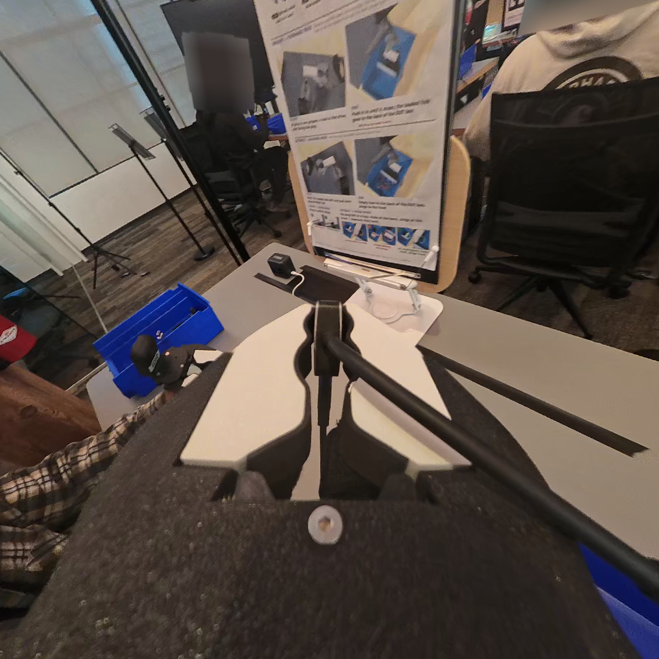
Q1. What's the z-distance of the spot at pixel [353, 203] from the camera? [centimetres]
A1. 48.6 centimetres

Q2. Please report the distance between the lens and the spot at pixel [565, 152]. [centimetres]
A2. 83.6 centimetres

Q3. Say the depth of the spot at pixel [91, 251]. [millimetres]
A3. 4178 millimetres

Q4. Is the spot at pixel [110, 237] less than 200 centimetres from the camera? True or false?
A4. False

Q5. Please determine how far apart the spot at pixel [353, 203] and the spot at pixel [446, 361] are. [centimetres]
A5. 34.4 centimetres

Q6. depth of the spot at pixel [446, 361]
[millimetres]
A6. 562 millimetres

